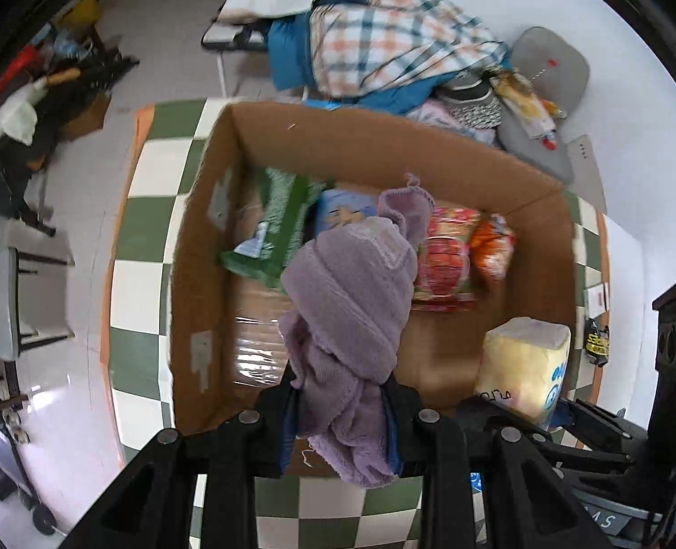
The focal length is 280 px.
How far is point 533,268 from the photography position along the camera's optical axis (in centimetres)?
25.6

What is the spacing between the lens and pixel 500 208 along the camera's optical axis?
11.32 inches

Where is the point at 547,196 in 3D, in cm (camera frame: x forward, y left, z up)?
(23.1, -23.0, 9.0)

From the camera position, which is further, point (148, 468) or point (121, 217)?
point (121, 217)

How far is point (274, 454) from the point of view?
0.205ft

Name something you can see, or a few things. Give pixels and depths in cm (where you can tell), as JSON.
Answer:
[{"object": "white chair", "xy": [19, 301]}, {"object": "rolled purple towel", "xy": [352, 301]}, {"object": "green pack", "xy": [275, 229], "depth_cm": 20.7}, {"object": "open cardboard box", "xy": [379, 135], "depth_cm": 19.8}, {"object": "grey cushion", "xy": [545, 76]}]

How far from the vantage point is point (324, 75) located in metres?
0.670

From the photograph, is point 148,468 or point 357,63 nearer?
point 148,468

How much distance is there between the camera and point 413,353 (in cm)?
26.8

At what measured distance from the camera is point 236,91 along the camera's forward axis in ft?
3.297

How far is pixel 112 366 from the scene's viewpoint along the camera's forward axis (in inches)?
8.74

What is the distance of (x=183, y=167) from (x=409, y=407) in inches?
12.20

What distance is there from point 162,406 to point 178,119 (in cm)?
33.6

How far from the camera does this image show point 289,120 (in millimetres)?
185

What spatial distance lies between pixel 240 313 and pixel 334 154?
167 mm

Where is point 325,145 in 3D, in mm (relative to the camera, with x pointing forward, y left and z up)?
(217, 10, 110)

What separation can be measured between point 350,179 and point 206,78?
1.311 m

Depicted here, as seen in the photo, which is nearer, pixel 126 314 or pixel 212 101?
pixel 126 314
